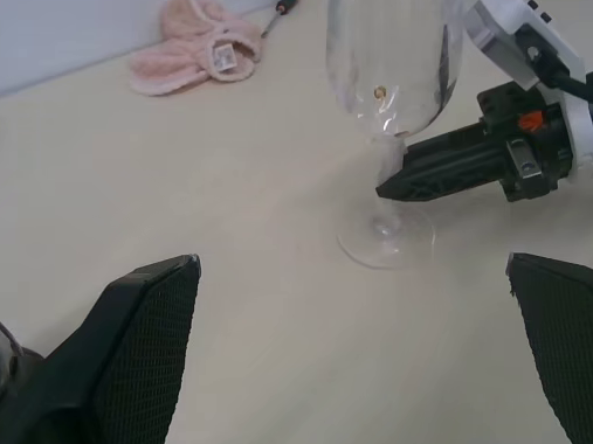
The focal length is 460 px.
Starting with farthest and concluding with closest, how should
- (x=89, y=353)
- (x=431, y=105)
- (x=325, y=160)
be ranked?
1. (x=325, y=160)
2. (x=431, y=105)
3. (x=89, y=353)

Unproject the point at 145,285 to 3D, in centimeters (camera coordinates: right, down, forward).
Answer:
(-2.5, 1.1, 7.7)

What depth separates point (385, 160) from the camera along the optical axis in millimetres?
282

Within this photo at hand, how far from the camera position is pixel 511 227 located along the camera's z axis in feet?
0.995

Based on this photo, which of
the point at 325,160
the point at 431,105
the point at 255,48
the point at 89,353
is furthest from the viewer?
the point at 255,48

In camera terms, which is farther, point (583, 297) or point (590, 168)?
point (590, 168)

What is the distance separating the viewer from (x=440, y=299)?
26.7cm

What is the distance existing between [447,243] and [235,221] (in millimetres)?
149

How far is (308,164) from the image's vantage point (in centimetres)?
38.6

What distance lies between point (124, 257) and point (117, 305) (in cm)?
26.6

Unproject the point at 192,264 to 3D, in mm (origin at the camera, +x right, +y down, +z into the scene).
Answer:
(-22, 9, 101)

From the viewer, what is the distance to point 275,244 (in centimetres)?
31.8

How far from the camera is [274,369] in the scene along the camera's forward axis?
0.806ft

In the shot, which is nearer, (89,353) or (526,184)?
(89,353)

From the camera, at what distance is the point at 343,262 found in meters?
0.299

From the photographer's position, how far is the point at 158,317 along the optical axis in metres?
0.079

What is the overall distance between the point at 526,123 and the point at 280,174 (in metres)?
0.192

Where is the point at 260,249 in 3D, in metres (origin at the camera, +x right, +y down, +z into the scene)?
(-0.024, 0.019, 0.316)

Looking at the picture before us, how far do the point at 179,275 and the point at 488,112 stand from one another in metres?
0.231

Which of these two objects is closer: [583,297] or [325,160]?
[583,297]

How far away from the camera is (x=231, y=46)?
0.512m

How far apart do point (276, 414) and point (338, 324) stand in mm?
61

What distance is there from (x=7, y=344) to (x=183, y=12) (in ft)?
1.711
